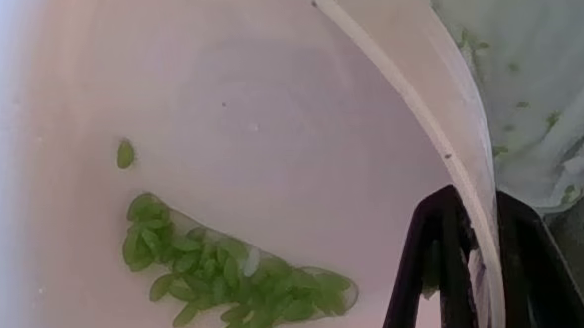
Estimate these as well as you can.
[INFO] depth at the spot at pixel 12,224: 181 mm.
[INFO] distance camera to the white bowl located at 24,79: 174 mm.
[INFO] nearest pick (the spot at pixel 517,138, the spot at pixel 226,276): The spot at pixel 226,276.
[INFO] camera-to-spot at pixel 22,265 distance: 181 mm.
